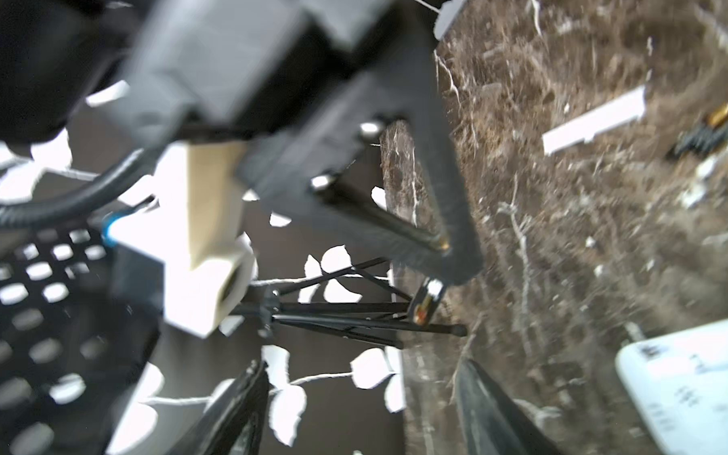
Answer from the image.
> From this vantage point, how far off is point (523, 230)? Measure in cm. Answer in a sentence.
In camera coordinates, point (523, 230) has a depth of 36.8 cm.
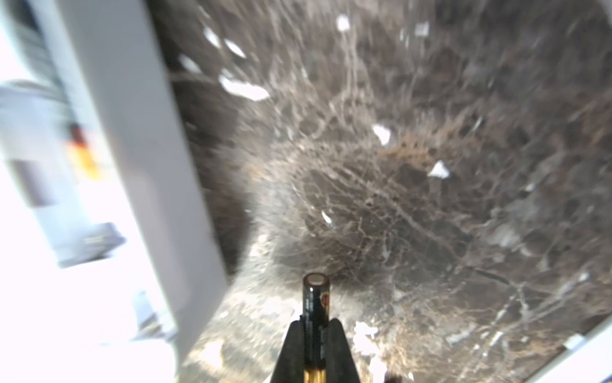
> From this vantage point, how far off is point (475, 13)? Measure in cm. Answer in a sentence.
In camera coordinates, point (475, 13) has a depth of 8.5 cm.
